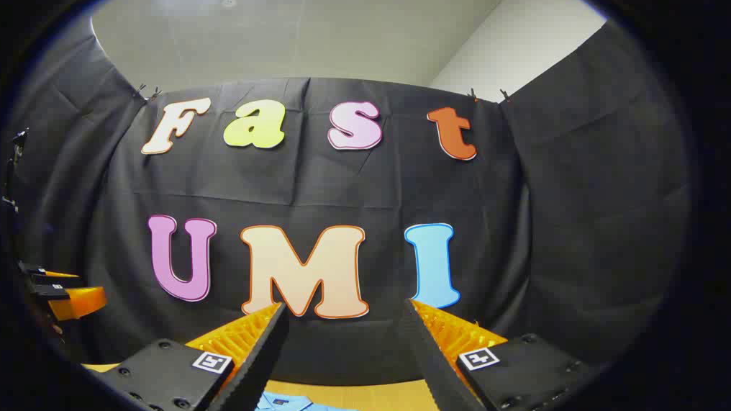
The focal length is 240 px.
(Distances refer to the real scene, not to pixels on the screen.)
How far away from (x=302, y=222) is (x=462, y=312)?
23.12 inches

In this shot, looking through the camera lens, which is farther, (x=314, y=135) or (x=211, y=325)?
(x=314, y=135)

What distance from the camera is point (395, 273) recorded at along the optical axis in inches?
24.86

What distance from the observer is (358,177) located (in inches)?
29.17

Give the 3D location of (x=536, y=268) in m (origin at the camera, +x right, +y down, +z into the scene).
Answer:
(0.678, 0.280, 0.689)

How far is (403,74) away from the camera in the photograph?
96.60 inches

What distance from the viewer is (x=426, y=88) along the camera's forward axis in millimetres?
1028

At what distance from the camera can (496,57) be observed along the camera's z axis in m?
1.441

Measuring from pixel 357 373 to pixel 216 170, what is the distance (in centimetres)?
84.9

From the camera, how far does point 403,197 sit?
730 millimetres

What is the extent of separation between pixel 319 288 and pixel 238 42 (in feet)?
8.667

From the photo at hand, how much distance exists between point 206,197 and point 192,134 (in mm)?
338

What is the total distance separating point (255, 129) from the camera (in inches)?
28.65

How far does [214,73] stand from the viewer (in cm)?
183.3

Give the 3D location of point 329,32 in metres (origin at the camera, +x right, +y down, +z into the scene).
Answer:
(-0.315, -2.004, 1.689)

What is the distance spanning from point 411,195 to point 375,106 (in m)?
0.480

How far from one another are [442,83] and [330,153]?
94.12 inches

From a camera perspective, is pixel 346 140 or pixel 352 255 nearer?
pixel 352 255

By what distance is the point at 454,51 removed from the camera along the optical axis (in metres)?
2.018

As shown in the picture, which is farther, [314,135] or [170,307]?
[314,135]

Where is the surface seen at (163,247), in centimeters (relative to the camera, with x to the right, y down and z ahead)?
(-59.7, 15.1, 47.9)
